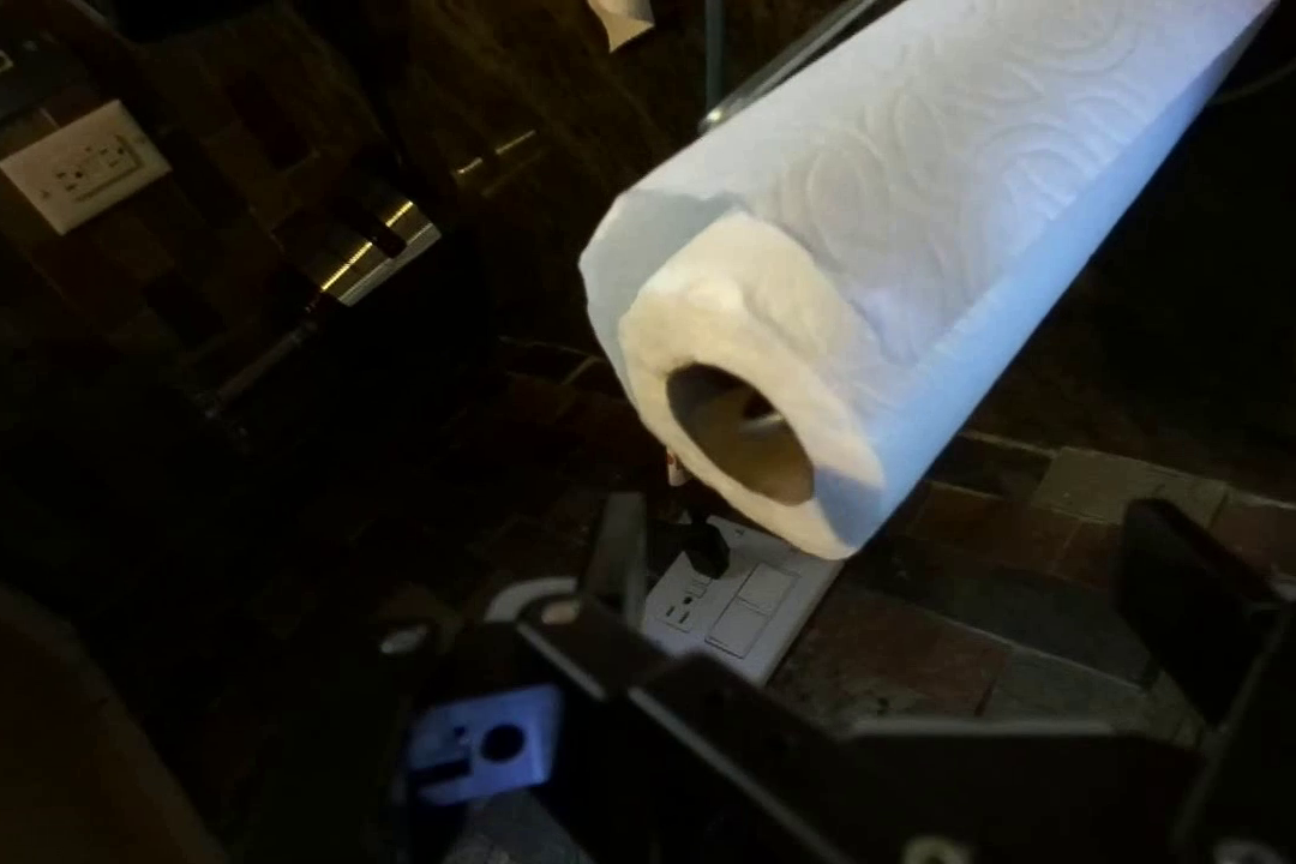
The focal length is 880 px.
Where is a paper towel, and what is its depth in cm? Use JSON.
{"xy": [829, 268], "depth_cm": 15.8}
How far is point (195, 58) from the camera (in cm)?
90.4
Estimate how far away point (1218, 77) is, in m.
0.25
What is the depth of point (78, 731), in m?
0.70
